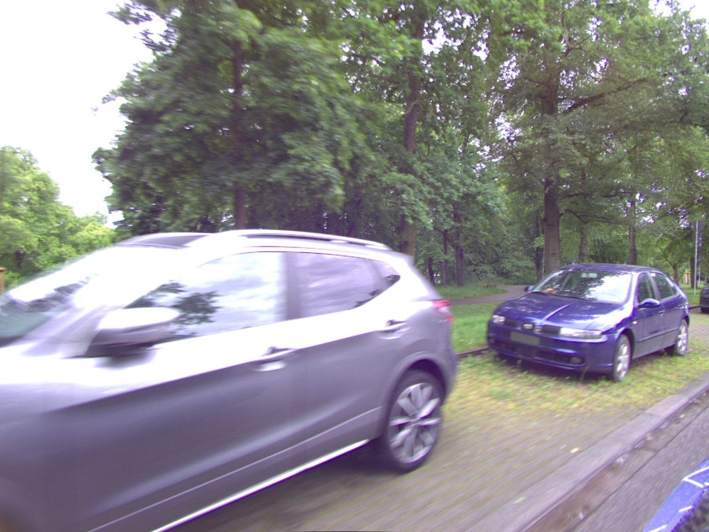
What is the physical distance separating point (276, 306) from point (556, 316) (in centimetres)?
371

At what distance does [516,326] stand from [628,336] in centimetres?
131

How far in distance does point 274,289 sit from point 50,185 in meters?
49.4

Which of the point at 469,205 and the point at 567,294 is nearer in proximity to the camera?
the point at 567,294

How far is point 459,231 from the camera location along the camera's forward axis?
32.7 meters

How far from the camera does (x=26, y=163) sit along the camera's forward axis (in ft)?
135

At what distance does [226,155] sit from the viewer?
7.29 metres

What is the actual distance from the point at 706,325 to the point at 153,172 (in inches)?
497

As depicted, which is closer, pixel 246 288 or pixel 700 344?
pixel 246 288

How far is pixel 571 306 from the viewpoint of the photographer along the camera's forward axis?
19.3 feet

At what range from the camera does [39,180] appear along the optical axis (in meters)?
40.9

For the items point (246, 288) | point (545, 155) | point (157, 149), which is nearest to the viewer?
point (246, 288)

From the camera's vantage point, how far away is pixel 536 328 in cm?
580

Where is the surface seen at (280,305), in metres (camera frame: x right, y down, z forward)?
(-0.67, 0.34, 3.93)

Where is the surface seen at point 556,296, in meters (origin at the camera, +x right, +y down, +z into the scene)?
(2.89, 0.42, 6.40)

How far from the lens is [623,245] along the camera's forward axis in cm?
4526

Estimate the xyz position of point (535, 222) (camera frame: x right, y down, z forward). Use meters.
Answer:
(14.92, -3.47, 36.75)

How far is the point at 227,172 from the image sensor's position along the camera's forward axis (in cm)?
712

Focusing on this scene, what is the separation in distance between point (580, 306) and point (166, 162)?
6.76 meters

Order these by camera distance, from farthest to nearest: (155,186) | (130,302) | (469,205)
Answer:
(469,205)
(155,186)
(130,302)

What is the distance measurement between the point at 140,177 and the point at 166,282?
21.7 ft

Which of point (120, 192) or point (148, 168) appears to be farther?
point (120, 192)

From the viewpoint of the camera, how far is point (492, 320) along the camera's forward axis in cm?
637
